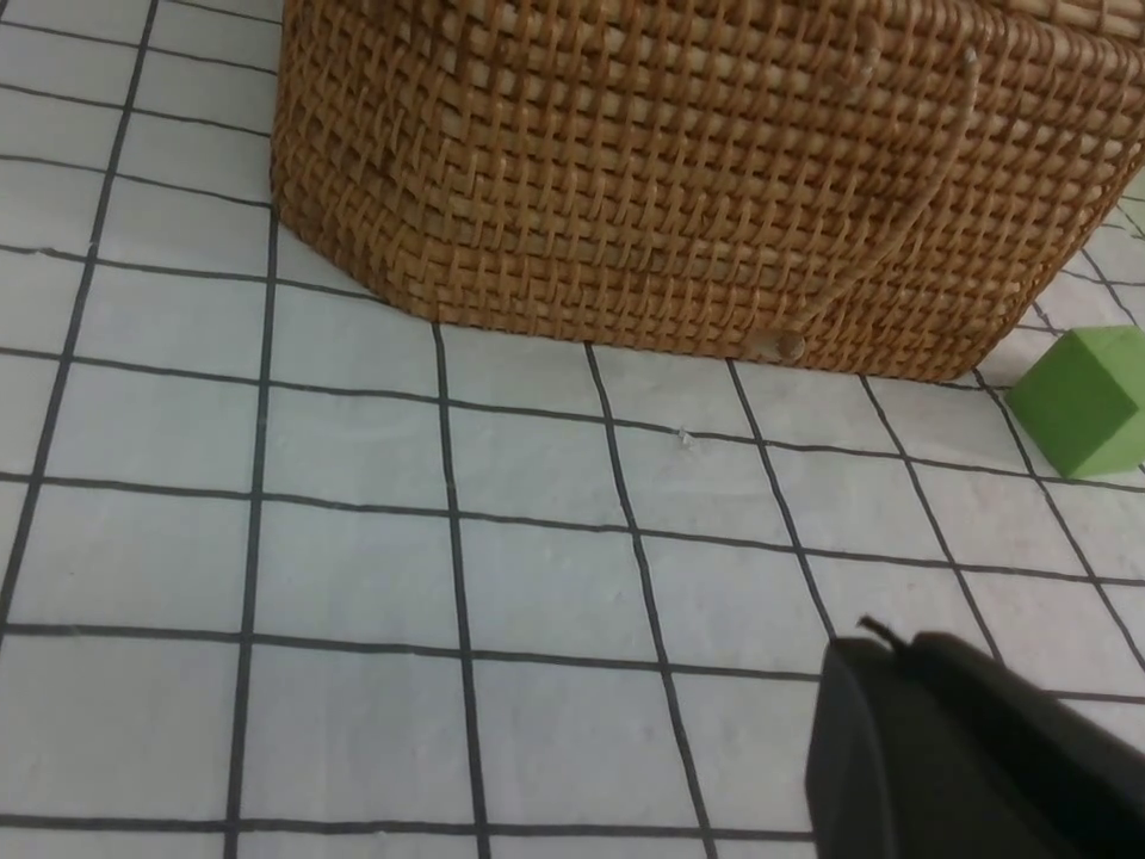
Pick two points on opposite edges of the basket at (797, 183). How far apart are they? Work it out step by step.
Actual size: about 24.2 cm
Opposite edges: (273, 190), (1121, 190)
Size in the image = 1121 - 273 = 848 px
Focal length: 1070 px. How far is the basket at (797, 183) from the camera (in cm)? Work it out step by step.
Distance from the camera = focal length * actual size / size in the image = 1070 * 24.2 / 848 = 30.5 cm
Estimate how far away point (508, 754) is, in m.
0.232
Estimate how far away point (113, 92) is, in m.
0.369
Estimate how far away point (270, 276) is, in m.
0.322
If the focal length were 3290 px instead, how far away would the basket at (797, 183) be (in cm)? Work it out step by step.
Distance from the camera = focal length * actual size / size in the image = 3290 * 24.2 / 848 = 93.9 cm
